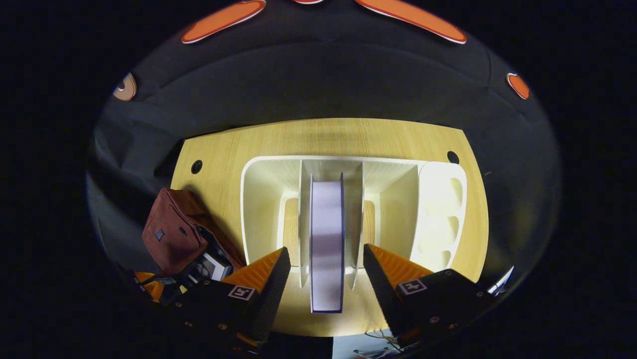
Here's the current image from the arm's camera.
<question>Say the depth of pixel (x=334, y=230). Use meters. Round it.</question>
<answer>0.13 m</answer>
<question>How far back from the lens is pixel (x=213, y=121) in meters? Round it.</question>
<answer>0.34 m</answer>
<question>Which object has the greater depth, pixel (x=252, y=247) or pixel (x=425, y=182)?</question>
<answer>Pixel (x=252, y=247)</answer>
